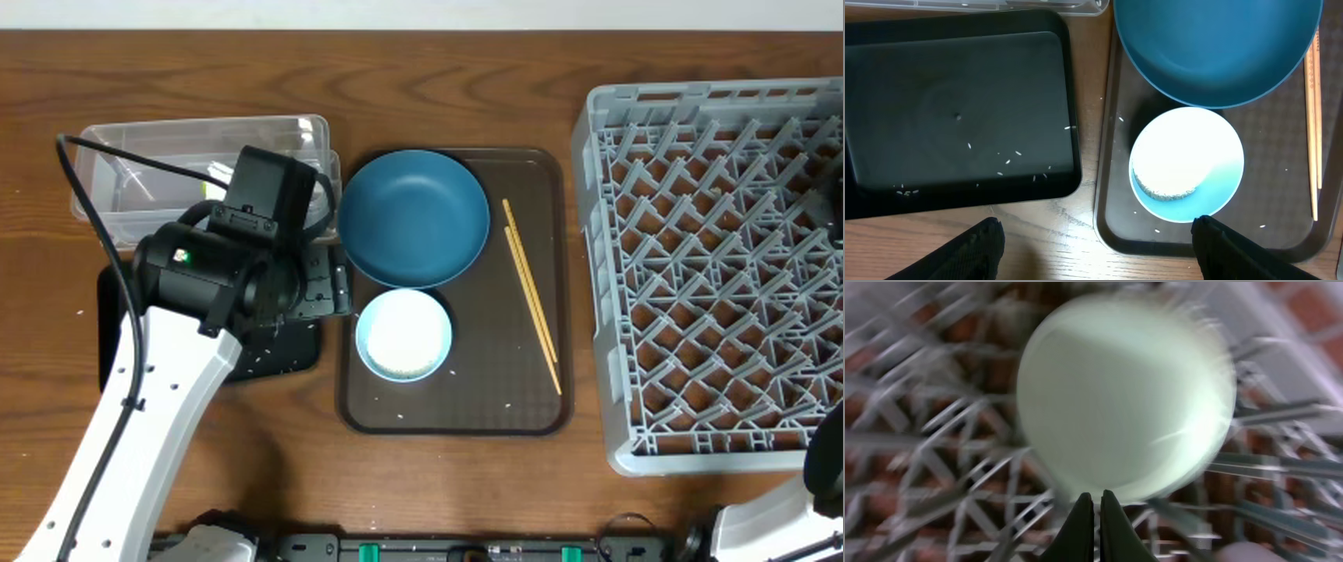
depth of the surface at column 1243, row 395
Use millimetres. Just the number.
223
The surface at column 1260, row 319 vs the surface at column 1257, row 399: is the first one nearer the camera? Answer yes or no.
Yes.
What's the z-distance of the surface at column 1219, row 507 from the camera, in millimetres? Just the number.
208
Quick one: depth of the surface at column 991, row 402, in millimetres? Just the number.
202
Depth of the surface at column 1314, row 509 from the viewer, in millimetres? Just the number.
216
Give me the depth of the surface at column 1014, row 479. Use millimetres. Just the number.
199
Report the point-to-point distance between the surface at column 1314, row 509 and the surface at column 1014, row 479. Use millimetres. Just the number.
255
